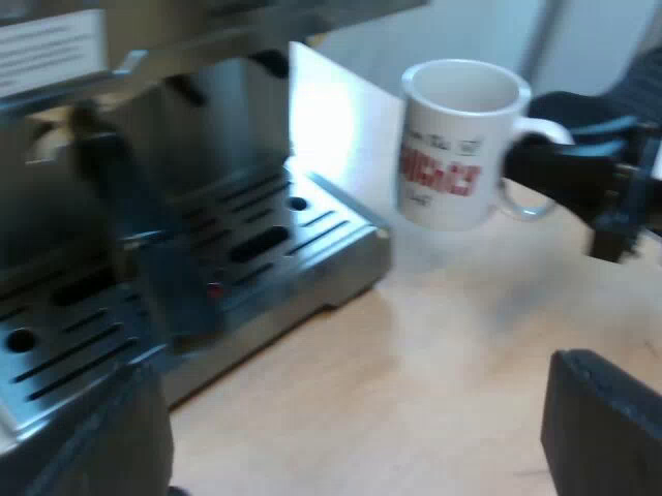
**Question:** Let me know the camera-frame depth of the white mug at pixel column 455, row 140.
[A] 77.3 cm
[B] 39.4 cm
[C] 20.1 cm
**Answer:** [B] 39.4 cm

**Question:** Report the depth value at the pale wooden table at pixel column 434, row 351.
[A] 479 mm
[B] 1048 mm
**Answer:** [A] 479 mm

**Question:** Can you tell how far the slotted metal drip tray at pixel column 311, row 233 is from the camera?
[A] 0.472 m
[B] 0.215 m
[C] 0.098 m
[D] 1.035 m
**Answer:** [A] 0.472 m

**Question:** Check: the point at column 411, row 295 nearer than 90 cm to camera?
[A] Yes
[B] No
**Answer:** [A] Yes

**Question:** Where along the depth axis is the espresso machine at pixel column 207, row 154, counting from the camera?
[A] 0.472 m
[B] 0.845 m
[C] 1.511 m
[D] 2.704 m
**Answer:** [A] 0.472 m

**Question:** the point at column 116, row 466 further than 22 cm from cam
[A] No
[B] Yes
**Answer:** [A] No

